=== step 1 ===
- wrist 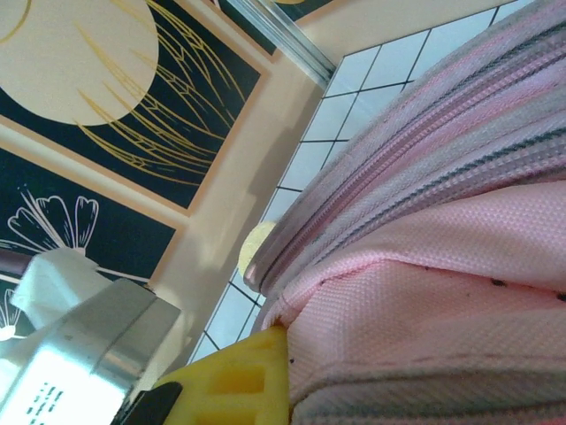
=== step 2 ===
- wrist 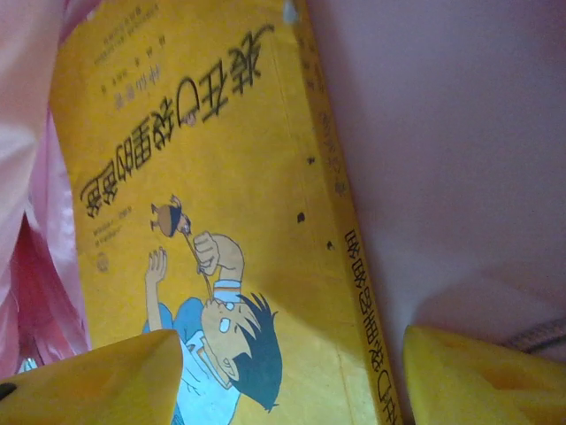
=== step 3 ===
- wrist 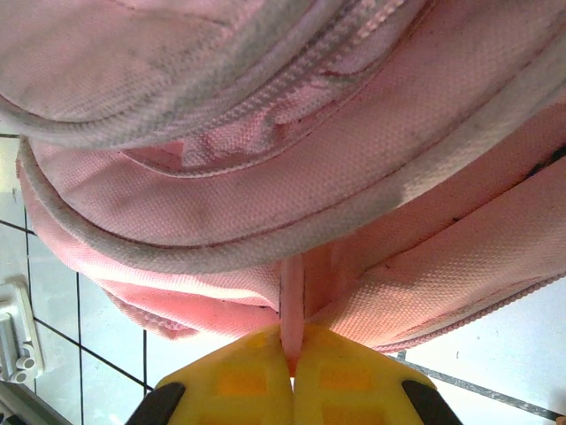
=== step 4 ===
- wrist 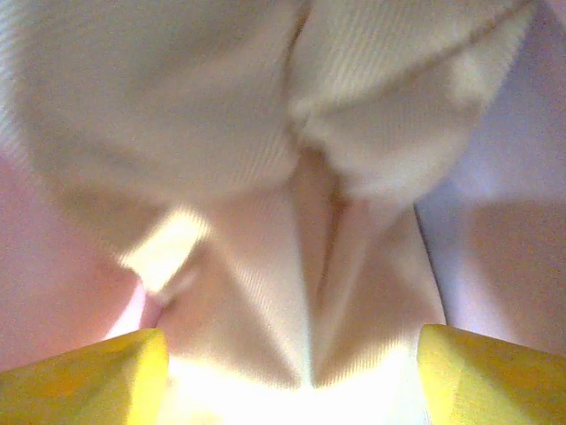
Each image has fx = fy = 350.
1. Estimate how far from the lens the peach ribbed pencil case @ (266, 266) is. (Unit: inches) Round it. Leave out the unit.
4
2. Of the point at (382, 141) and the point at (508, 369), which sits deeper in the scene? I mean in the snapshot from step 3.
point at (508, 369)
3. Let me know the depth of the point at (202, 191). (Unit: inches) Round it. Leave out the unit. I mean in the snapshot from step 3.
3
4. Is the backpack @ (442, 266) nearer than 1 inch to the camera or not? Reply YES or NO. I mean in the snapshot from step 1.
NO
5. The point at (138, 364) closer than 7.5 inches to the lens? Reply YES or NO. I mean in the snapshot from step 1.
YES
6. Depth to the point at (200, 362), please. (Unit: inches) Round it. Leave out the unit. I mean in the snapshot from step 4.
4
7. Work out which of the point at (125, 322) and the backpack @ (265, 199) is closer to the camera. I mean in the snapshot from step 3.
backpack @ (265, 199)
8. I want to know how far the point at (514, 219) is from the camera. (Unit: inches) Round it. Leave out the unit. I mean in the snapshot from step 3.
3
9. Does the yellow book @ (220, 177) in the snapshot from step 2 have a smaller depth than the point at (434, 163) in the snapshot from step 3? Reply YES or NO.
NO
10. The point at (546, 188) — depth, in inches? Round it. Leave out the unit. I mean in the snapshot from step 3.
3
